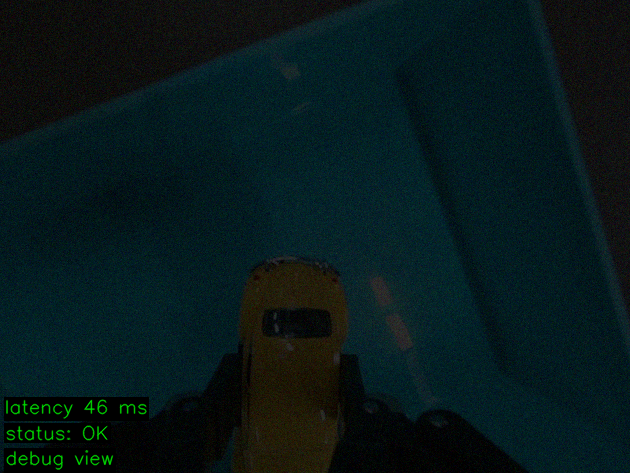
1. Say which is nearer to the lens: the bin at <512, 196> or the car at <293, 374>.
car
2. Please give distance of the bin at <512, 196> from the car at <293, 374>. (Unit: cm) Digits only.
14.2
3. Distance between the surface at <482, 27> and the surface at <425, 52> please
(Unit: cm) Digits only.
4.5
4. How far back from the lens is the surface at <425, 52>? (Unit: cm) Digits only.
20.5
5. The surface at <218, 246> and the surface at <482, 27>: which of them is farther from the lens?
surface at <218, 246>
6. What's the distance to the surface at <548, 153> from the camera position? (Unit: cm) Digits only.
16.2
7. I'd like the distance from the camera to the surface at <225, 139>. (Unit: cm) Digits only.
22.3
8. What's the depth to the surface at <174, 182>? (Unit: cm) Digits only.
22.3
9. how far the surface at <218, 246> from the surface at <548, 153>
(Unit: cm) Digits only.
17.9
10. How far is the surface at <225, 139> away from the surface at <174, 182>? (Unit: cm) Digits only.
3.9
